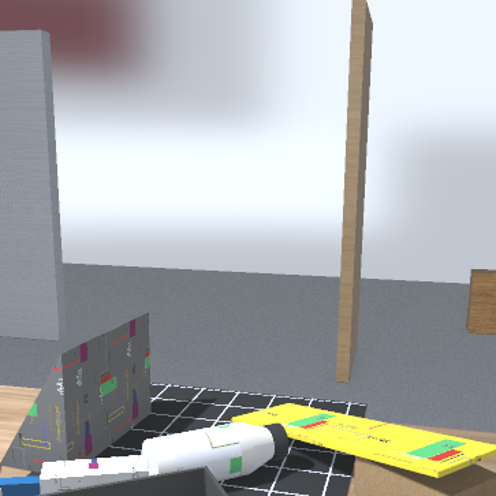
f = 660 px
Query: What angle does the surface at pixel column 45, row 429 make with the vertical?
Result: 0°
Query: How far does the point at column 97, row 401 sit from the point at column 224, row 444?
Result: 0.127 m
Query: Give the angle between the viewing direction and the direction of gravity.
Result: 82°
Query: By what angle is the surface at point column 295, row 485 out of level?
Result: 0°
